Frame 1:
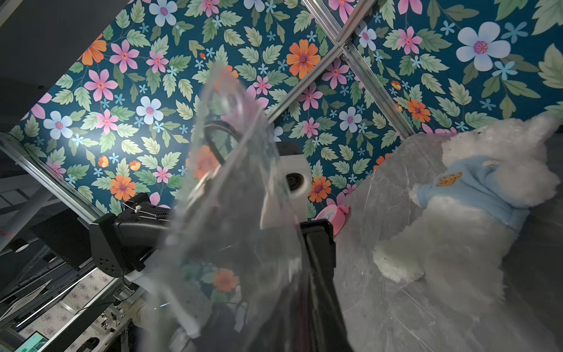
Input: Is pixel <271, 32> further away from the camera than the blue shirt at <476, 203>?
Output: yes
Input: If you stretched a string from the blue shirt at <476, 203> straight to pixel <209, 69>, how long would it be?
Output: 30.0 inches
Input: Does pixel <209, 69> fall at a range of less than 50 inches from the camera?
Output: yes
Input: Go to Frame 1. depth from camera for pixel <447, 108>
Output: 20.2 inches
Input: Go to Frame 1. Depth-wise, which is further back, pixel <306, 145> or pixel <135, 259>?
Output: pixel <306, 145>
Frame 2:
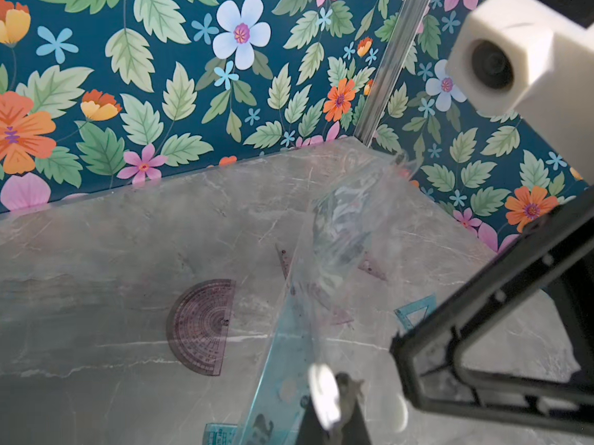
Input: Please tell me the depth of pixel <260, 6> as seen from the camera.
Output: 17.5 inches
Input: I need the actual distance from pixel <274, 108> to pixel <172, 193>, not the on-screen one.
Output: 8.2 inches
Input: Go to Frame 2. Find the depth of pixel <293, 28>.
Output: 19.5 inches
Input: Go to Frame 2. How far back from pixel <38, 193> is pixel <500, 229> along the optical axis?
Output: 8.4 inches
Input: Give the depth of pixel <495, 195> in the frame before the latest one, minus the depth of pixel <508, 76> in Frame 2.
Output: 5.5 inches
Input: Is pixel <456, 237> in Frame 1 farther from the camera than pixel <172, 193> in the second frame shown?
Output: no
